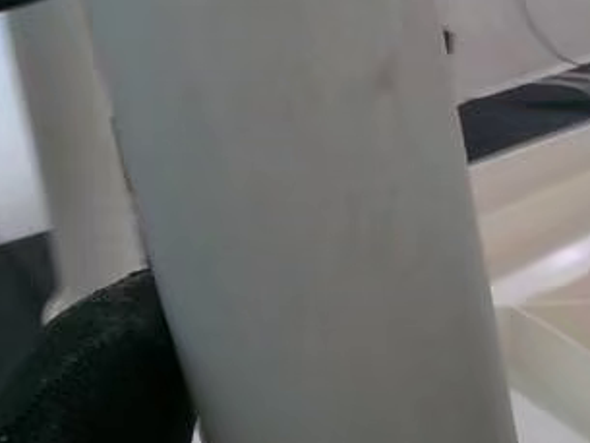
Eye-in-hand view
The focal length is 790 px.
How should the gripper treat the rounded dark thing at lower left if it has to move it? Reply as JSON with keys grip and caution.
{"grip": "gentle, slow close", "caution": "it sits right by the pale panel, so avoid scraping that"}
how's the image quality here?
Soft and a bit blurry
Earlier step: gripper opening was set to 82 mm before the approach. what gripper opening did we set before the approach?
The gripper opening was set to 82 mm.
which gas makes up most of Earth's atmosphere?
Nitrogen
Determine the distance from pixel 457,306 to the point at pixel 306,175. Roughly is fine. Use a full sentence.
distance from pixel 457,306 to the point at pixel 306,175 is roughly 22 mm
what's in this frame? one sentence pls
A smooth pale grey-white panel or column fills the middle, with a rounded black fuzzy-looking object at the lower left and cream-coloured surfaces on the right.
